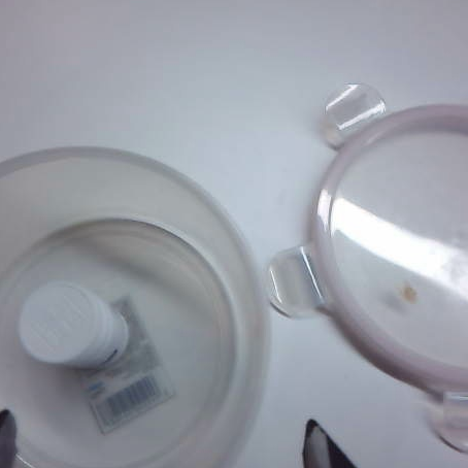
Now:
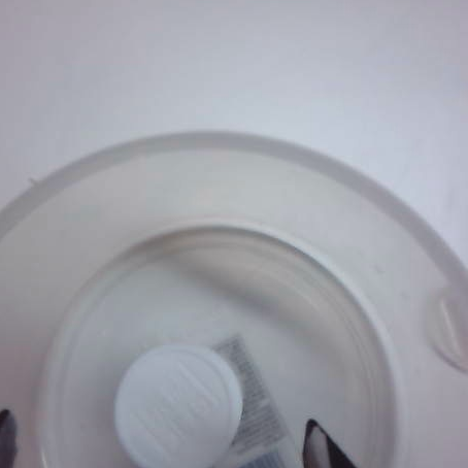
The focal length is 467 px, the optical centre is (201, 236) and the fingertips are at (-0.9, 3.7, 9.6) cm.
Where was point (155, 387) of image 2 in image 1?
[45, 307]
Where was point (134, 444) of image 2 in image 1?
[30, 343]
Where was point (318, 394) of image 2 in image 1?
[184, 335]
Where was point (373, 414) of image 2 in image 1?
[221, 347]
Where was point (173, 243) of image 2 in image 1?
[83, 231]
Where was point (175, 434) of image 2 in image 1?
[57, 336]
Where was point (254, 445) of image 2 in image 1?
[135, 373]
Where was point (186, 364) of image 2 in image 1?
[67, 293]
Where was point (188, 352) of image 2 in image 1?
[69, 285]
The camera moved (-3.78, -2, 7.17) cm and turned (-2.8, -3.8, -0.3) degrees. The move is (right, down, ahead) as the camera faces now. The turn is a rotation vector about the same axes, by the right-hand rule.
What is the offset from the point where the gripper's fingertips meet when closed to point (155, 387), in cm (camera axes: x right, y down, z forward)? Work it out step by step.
Same point in image 1: (45, 307)
Lens distortion: small
With the camera's turn undone = (45, 307) rotated by (2.8, 3.8, 0.3) degrees = (79, 282)
Parallax in y = 282 - 387 = -105 px
Pixels from centre = 282 - 236 = 46 px
Depth = (focal length × move down - pixels from centre × move ahead) / parallax = (467 × (-2) - 46 × 7.17) / (-105) = (-934 - 329.82) / (-105) = -1263.82 / (-105) = 12.0 cm
Right of the camera = (x - centre x) × depth / focal length = (155 - 201) × 12.0 / 467 = -1.2 cm
Down from the camera = (y - centre y) × depth / focal length = (387 - 236) × 12.0 / 467 = 3.9 cm
Offset = (right, down, depth) - fingertips = (-1.2, 3.9, 12.0) - (-0.9, 3.7, 9.6) = (-0.3, 0.2, 2.4) cm
Between the fingers? no
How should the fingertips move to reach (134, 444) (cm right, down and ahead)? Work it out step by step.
Same point in image 1: (30, 343)
Lens distortion: small
With the camera's turn undone = (30, 343) rotated by (2.8, 3.8, 0.3) degrees = (65, 316)
Parallax in y = 316 - 444 = -128 px
Pixels from centre = 316 - 236 = 80 px
Depth = (focal length × move down - pixels from centre × move ahead) / parallax = (467 × (-2) - 80 × 7.17) / (-128) = (-934 - 573.6) / (-128) = -1507.6 / (-128) = 11.8 cm
Right of the camera = (x - centre x) × depth / focal length = (134 - 201) × 11.8 / 467 = -1.7 cm
Down from the camera = (y - centre y) × depth / focal length = (444 - 236) × 11.8 / 467 = 5.3 cm
Offset = (right, down, depth) - fingertips = (-1.7, 5.3, 11.8) - (-0.9, 3.7, 9.6) = (-0.8, 1.6, 2.2) cm
Between the fingers? no
